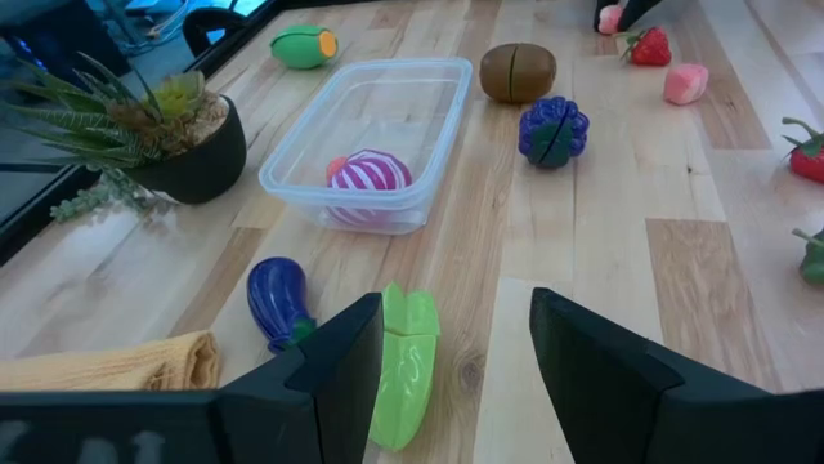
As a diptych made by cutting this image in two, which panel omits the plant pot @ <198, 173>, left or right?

right

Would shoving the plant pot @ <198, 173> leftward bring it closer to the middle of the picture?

no

